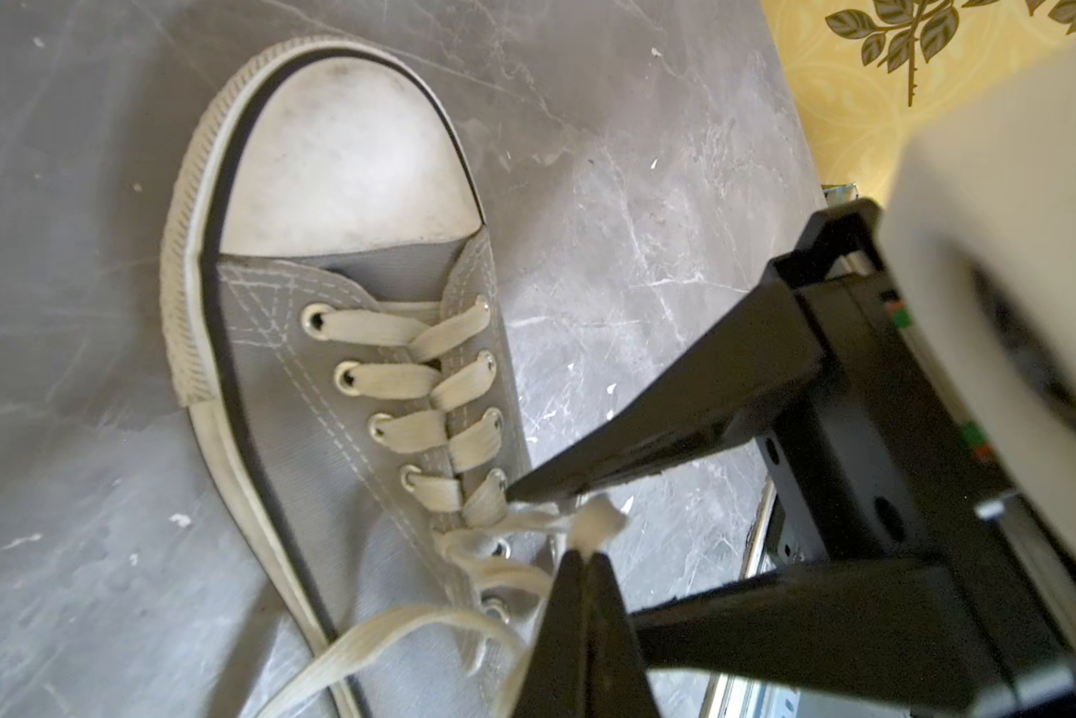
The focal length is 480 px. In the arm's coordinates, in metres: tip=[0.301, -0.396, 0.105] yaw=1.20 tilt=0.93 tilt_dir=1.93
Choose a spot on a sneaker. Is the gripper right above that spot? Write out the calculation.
Sneaker: at (339, 362)
Going straight down, the gripper lands at: (453, 521)
Error right in the image ≈ -0.026 m
Error up in the image ≈ 0.040 m
Image right, in the arm's axes = (cos(yaw), sin(yaw)) = (cos(1.20), sin(1.20)) = (0.362, 0.932)
Image up, in the arm's axes = (-sin(yaw), cos(yaw)) = (-0.932, 0.362)
Move = error right * image right + error up * image up = -0.026 * (0.362, 0.932) + 0.040 * (-0.932, 0.362) = (-0.047, -0.010) m
Goal = tip + move = (0.301, -0.396) + (-0.047, -0.010) = (0.254, -0.406) m
Length of the move = sqrt((-0.047)^2 + (-0.010)^2) = 0.048 m
Lined up (within 0.02 m)? 0.048 >= 0.02, so no
